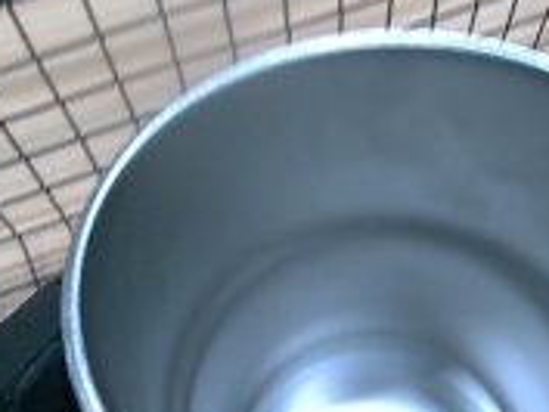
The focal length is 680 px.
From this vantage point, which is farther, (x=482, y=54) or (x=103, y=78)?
(x=103, y=78)

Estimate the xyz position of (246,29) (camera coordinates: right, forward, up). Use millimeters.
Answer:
(-8, 219, 55)

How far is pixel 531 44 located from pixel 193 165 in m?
0.157

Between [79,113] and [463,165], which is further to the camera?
[79,113]

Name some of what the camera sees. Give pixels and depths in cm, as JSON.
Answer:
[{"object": "bare steel cup", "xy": [417, 323], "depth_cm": 12.7}]

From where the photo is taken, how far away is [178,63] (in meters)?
0.212

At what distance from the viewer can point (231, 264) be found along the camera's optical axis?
0.102m

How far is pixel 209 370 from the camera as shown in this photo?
104 mm

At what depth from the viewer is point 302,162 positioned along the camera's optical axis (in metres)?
0.098

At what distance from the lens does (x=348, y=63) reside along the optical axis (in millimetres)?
88

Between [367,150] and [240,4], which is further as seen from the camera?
[240,4]

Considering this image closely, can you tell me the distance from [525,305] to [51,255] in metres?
0.124

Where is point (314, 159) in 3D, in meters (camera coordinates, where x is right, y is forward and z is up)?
(0.006, 0.098, 0.007)

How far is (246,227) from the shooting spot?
0.100 metres

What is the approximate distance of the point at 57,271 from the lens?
0.177 m

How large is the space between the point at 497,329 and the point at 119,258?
7.0 cm

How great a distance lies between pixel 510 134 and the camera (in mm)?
91

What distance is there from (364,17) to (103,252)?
0.537 ft
